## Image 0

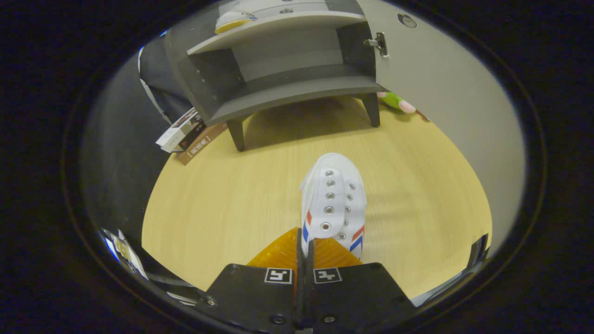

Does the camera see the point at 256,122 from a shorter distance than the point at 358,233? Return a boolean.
False
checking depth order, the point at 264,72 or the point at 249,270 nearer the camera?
The point at 249,270
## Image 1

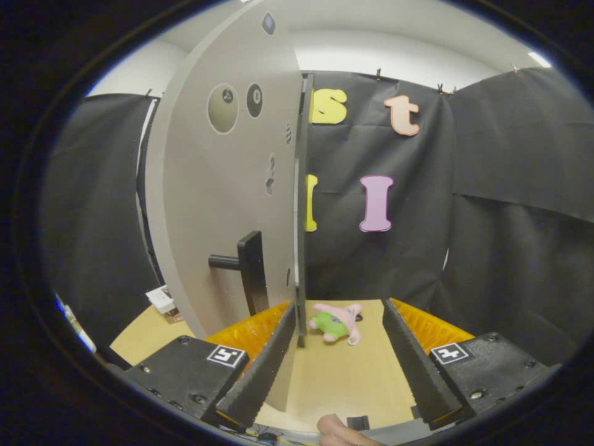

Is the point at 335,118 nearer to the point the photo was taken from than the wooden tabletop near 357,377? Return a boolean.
False
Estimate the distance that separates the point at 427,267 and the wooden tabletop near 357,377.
About 81.4 cm
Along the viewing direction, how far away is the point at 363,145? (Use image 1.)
About 89.0 cm
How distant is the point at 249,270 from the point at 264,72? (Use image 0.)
About 57.2 cm
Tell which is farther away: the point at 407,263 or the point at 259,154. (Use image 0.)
The point at 259,154
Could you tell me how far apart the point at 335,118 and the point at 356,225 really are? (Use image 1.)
About 64.4 cm
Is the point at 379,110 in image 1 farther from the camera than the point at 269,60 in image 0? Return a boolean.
True
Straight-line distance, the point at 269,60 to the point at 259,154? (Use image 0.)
About 37.5 cm
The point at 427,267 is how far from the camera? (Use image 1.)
About 94.9 cm
